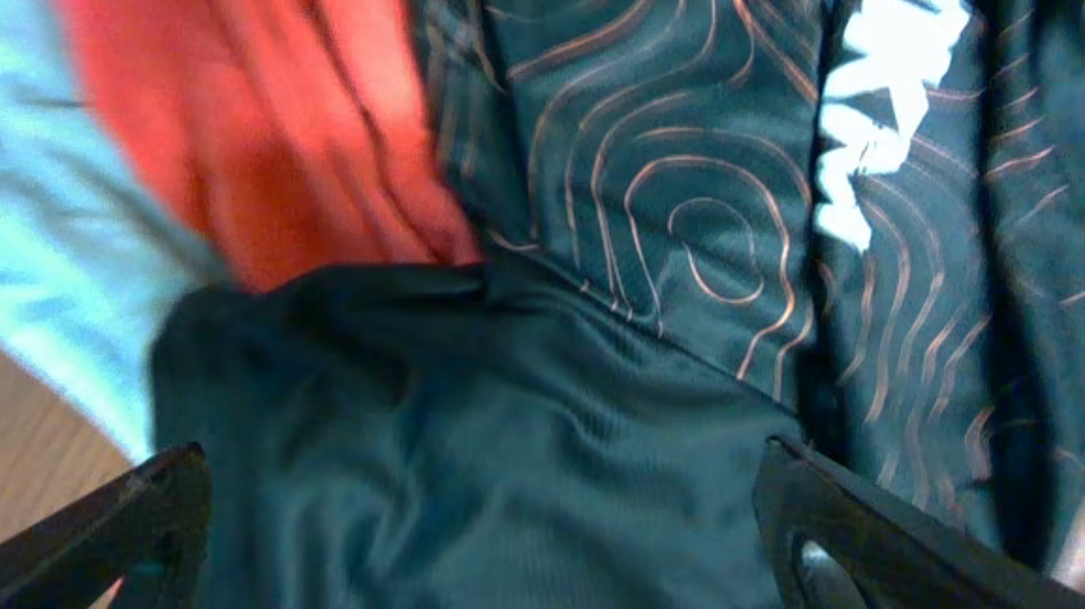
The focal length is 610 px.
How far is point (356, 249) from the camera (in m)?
0.176
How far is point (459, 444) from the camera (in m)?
0.166
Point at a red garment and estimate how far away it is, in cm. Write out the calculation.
Pixel: (239, 27)
Edges: (116, 135), (410, 49)
Span in pixels = sqrt((410 - 116)**2 + (135 - 49)**2) = 306 px
Real span ~ 9.4 cm
Distance = focal length * real span / span in pixels = 610 * 9.4 / 306 = 18.7 cm
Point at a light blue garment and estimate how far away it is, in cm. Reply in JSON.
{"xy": [25, 226], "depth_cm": 19.5}
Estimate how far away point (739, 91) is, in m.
0.188
